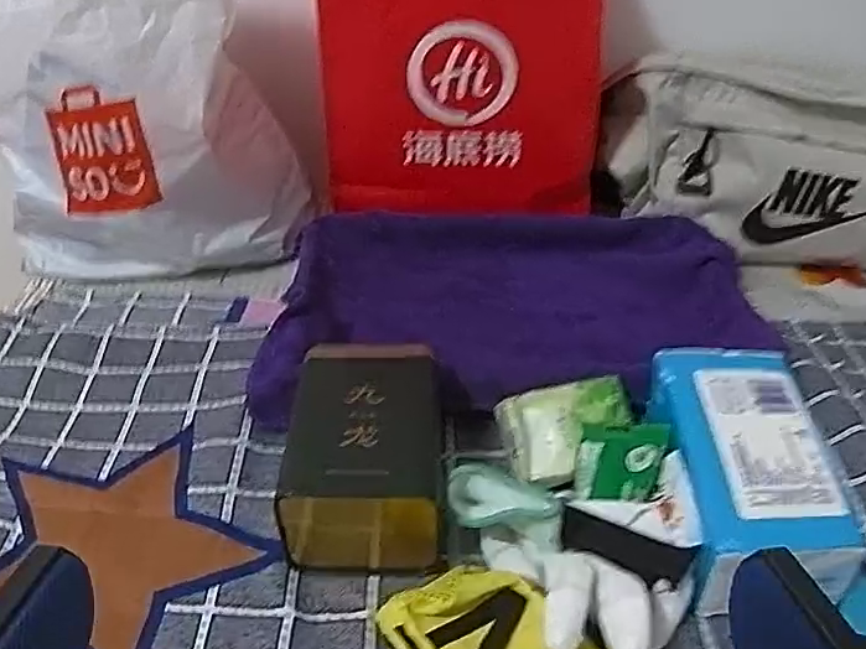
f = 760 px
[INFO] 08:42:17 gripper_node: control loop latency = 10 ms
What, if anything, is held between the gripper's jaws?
Nothing
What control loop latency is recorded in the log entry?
10 ms
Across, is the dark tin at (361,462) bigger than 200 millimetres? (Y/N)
N.
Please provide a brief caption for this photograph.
Assorted bags and household items on checked fabric
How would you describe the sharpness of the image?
Somewhat soft and blurry
